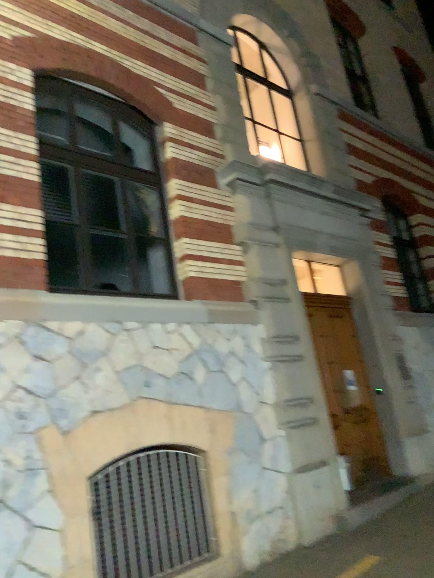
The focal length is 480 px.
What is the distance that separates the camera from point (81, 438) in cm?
398

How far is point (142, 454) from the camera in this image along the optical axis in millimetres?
4406

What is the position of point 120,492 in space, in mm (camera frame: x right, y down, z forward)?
(-832, 1815, 4180)

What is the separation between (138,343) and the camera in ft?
15.3

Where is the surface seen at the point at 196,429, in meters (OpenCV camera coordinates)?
(-0.19, 1.45, 4.80)

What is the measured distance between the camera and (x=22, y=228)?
14.2ft

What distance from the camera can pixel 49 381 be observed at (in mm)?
3949

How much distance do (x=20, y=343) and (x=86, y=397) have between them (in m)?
0.72

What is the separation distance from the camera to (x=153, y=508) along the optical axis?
4312 millimetres

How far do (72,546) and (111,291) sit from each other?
2.21m

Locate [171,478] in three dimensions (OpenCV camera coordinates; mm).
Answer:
(-415, 1841, 4535)

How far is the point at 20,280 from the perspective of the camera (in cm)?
416

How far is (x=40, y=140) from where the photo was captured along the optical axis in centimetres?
466

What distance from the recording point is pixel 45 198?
4.53 meters
